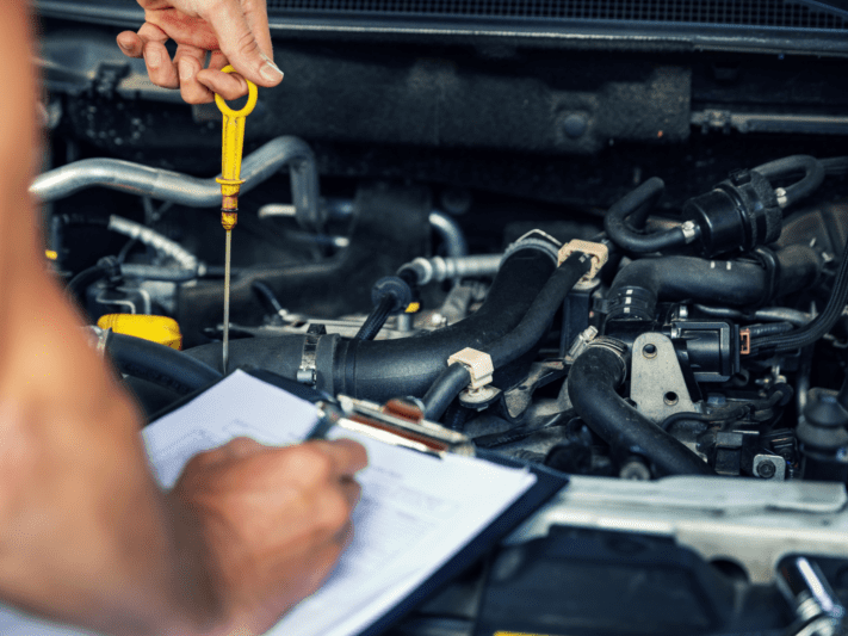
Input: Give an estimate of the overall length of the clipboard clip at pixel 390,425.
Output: Approximately 11 centimetres.
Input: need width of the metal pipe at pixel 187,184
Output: Approximately 3 centimetres.
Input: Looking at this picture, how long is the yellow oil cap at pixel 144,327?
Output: Approximately 8 centimetres.
